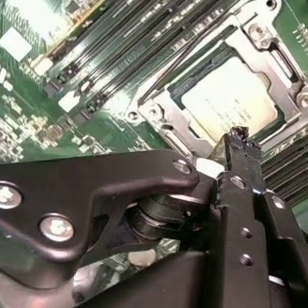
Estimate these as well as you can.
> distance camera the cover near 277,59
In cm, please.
18.7 cm
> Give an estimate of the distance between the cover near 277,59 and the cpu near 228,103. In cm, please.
3.4 cm
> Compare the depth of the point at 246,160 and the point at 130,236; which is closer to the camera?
the point at 130,236
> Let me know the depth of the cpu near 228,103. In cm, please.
20.0 cm
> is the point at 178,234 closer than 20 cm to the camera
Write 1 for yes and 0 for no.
1
